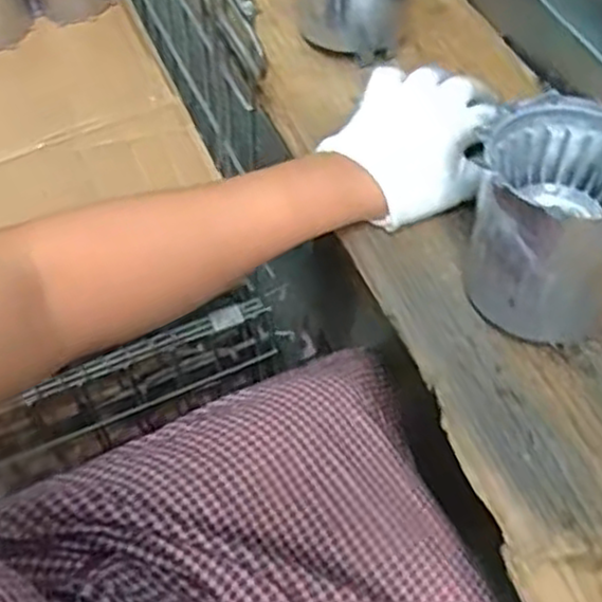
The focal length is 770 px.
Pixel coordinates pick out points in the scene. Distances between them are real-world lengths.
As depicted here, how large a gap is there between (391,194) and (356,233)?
0.037 meters

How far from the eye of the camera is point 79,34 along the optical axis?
2.627ft

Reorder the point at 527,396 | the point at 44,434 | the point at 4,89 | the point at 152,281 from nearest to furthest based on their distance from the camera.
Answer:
1. the point at 152,281
2. the point at 527,396
3. the point at 4,89
4. the point at 44,434

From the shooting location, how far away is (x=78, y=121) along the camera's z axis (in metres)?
0.744

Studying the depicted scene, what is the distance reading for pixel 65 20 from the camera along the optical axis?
2.616 ft

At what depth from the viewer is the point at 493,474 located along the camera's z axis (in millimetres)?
454

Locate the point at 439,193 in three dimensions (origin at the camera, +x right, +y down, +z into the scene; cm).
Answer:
(9.1, -7.3, 50.7)

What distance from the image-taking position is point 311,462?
634 mm

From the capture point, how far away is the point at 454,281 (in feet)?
1.656

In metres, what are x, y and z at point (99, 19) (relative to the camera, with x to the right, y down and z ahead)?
(-0.221, -0.310, 0.805)

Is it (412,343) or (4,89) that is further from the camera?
(4,89)

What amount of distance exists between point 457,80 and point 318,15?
0.119 metres

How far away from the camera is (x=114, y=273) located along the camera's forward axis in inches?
16.20

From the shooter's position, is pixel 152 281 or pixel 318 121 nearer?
pixel 152 281

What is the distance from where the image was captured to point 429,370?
483 mm

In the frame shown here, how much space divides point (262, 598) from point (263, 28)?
415 mm

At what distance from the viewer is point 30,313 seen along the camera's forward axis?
0.387 metres

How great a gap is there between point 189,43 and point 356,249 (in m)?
0.323

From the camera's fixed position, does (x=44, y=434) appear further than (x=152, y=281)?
Yes

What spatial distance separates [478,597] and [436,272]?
28.0cm

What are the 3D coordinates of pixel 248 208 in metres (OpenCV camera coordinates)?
(-0.032, -0.056, 0.454)

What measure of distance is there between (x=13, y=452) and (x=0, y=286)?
1.796 ft

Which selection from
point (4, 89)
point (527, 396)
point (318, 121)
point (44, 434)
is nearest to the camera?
point (527, 396)
